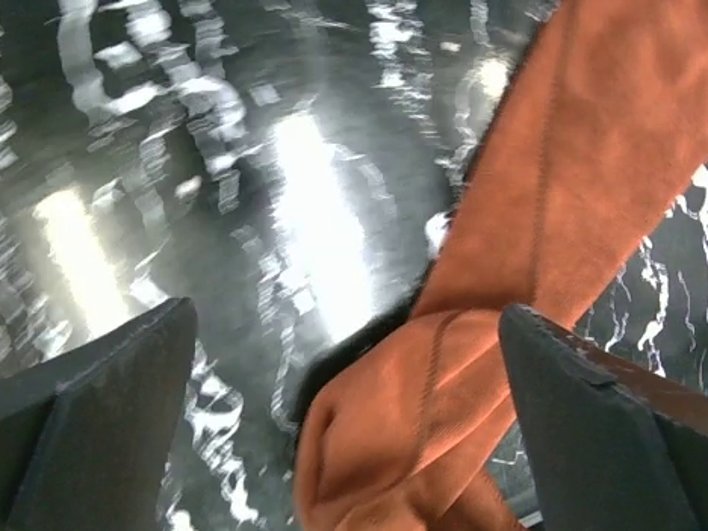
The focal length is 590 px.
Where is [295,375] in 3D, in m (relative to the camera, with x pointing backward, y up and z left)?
(-0.332, -0.061, 0.033)

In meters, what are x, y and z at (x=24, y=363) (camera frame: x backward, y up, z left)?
(-0.291, -0.048, 0.162)

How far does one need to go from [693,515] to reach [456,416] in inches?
11.12

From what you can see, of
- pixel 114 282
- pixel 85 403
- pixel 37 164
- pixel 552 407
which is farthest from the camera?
pixel 114 282

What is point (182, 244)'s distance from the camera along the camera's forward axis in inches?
11.67

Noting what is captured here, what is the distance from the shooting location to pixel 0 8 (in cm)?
25.0

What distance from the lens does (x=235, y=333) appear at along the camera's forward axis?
0.316 m

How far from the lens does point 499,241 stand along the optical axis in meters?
0.331

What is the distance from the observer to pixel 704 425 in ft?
0.241

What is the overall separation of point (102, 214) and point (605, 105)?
276 mm

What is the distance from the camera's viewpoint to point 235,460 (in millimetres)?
335

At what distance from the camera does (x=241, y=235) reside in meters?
0.303

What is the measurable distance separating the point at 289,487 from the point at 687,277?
29.0 cm

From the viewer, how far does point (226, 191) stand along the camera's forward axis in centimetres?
29.6

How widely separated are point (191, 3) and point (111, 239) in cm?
11.9

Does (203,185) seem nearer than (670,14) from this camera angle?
Yes

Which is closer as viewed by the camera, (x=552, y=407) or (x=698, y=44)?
(x=552, y=407)

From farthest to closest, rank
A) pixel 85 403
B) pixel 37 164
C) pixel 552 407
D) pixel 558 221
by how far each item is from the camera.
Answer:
pixel 558 221 → pixel 37 164 → pixel 552 407 → pixel 85 403

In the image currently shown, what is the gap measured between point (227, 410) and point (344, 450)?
67 millimetres

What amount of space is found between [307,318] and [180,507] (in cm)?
12.9

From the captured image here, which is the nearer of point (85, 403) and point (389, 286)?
point (85, 403)

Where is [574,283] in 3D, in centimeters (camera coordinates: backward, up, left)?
(-34.8, -1.1, -13.0)

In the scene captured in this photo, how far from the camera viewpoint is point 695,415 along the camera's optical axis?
0.080 meters
